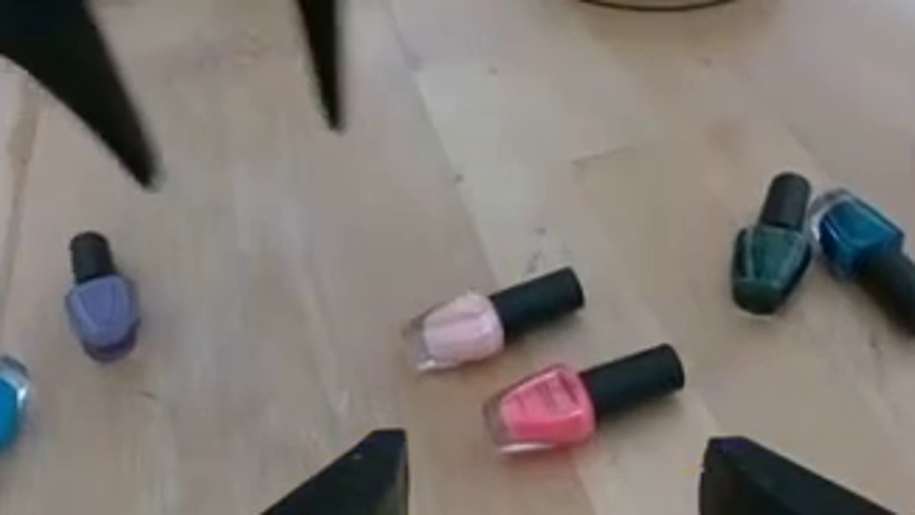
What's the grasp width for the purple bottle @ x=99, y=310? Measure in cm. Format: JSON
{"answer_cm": 2.5}
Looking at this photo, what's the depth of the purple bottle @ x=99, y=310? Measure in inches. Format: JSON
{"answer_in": 12.8}
